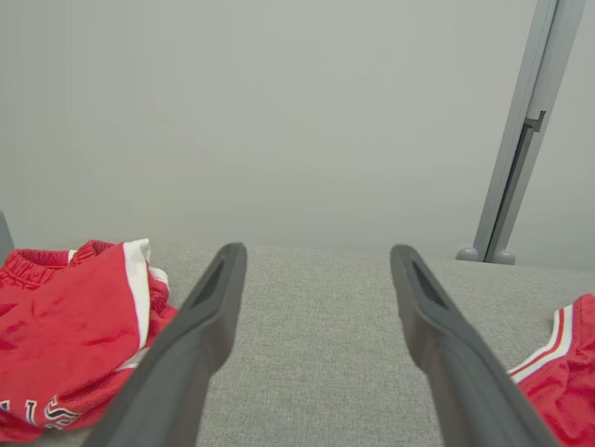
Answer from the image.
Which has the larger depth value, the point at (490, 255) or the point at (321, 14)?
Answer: The point at (490, 255).
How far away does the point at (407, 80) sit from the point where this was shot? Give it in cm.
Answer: 59.6 cm.
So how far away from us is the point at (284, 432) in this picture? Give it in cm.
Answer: 21.9 cm.
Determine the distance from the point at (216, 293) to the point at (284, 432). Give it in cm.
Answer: 16.9 cm.
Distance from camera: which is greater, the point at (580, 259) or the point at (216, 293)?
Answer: The point at (580, 259).
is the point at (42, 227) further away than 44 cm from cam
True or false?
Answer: True.
